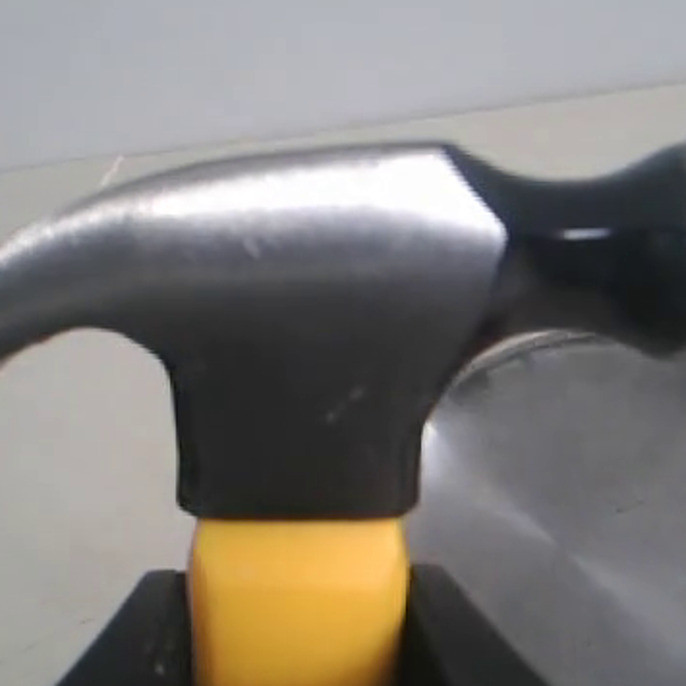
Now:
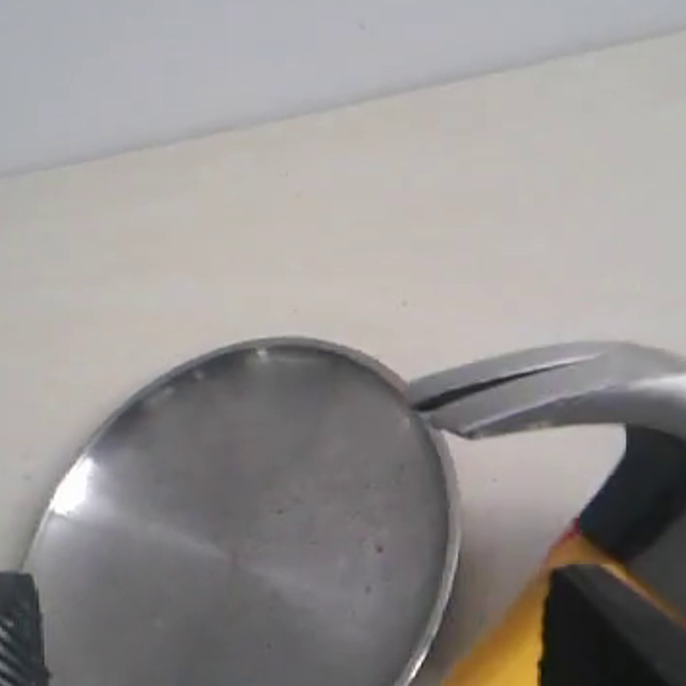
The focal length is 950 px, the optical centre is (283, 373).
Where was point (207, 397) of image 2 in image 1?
[557, 378]
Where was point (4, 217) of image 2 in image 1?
hidden
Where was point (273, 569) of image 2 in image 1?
[604, 568]
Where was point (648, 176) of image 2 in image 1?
out of view
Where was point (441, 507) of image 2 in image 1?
out of view
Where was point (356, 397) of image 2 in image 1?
out of view
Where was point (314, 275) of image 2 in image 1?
out of view
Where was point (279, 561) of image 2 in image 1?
[612, 562]
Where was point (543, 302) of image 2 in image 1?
out of view
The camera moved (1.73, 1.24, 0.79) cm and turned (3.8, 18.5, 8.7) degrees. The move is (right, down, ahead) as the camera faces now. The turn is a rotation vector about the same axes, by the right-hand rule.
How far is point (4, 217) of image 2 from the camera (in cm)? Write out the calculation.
In image 1: hidden, so can't triangulate
Depth ~ 63.2 cm
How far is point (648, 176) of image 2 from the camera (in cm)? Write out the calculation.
In image 1: out of view, so can't triangulate
Depth ~ 41.1 cm
